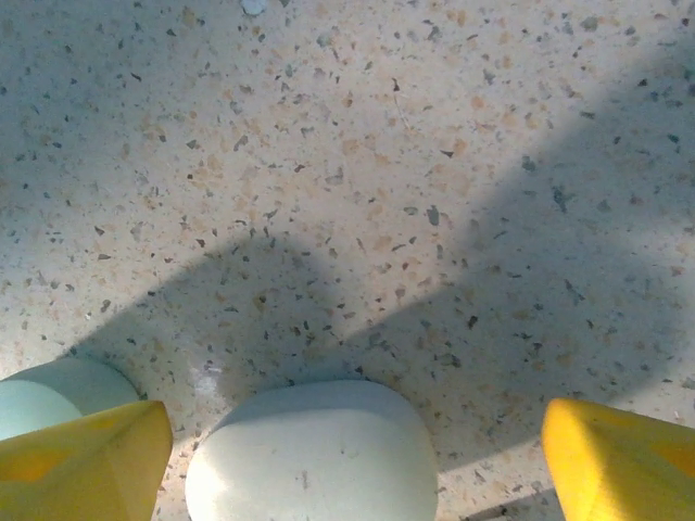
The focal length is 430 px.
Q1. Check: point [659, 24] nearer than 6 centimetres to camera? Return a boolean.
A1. False

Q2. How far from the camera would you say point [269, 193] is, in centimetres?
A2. I'd estimate 11.4 centimetres.

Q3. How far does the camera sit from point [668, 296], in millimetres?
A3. 105 millimetres from the camera.

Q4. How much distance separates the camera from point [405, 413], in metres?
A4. 0.108 metres from the camera.

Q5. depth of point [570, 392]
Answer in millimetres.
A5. Approximately 110 millimetres.

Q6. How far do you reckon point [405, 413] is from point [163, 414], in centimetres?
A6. The distance is about 5.7 centimetres.

